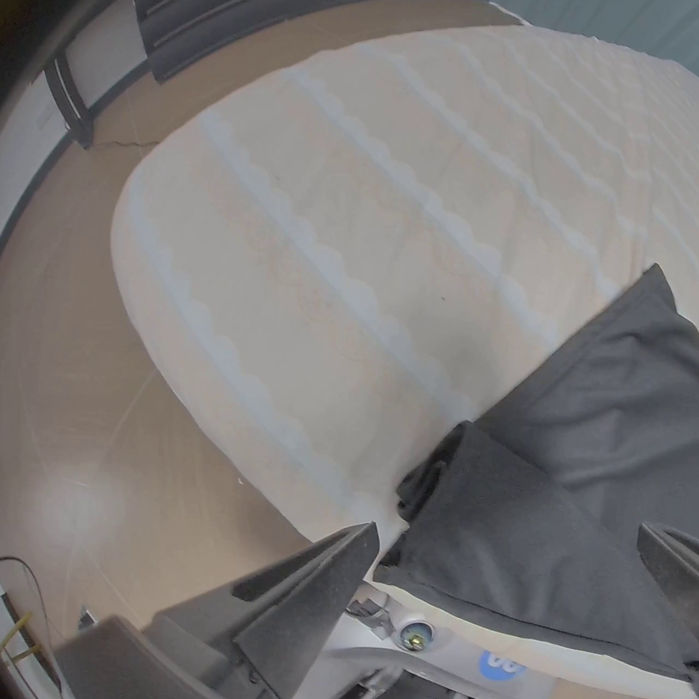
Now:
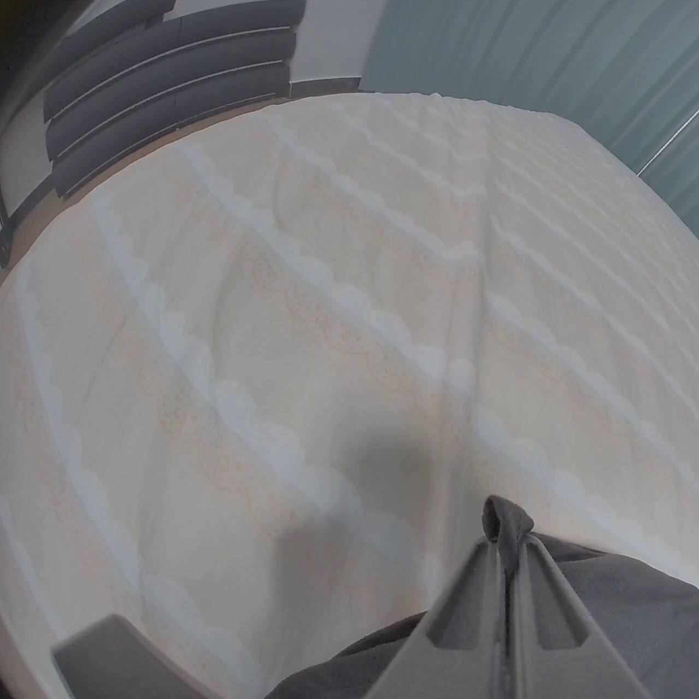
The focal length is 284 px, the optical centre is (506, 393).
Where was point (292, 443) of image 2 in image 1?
[579, 238]
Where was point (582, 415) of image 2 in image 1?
[693, 285]
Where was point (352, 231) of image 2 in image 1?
[584, 144]
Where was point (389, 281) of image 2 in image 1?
[609, 180]
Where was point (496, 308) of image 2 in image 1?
[657, 213]
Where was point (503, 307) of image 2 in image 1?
[660, 214]
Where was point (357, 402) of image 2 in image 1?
[604, 232]
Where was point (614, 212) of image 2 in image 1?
out of view
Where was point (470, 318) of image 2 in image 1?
[647, 213]
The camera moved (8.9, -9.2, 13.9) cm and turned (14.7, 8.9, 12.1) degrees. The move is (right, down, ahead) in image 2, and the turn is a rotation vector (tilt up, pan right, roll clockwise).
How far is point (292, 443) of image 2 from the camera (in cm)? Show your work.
Same point in image 1: (579, 238)
Lens distortion: too large to triangulate
Depth by eye ≈ 9.7 cm
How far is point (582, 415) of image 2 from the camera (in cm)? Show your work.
Same point in image 1: (693, 285)
Lens distortion: too large to triangulate
Depth by eye ≈ 17.6 cm
